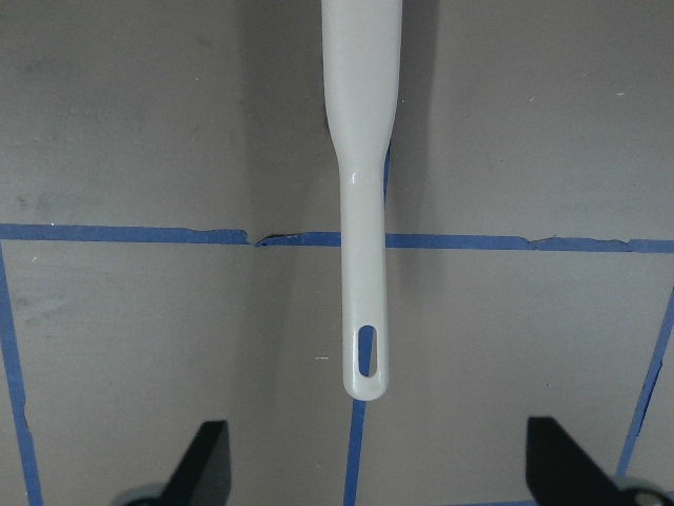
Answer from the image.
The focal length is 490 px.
the spot at 408,279 range from camera ... 34 cm.
depth at the spot at 478,40 ... 29 cm.
the spot at 4,330 depth value ... 31 cm.
spatial distance the spot at 394,59 to the spot at 295,485 ... 32 cm.
camera-to-spot at 344,403 distance ... 36 cm.
distance camera to the spot at 295,485 ... 38 cm.
